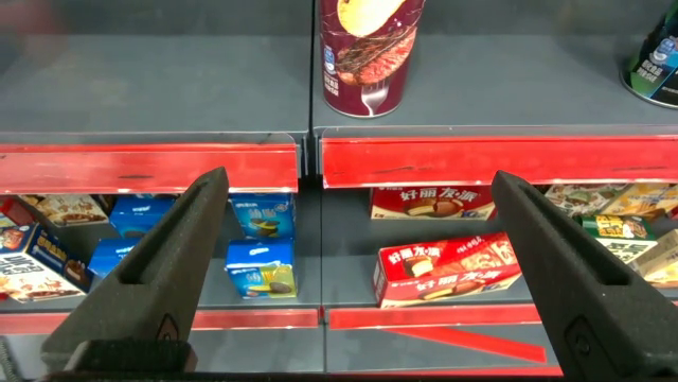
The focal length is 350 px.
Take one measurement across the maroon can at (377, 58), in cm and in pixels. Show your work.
True size ~ 5.8 cm
Endpoints: (322, 58), (408, 58)
Size in pixels = 408 - 322 = 86 px
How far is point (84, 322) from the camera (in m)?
0.07
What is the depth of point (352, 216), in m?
0.58
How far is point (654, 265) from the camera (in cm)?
48.4
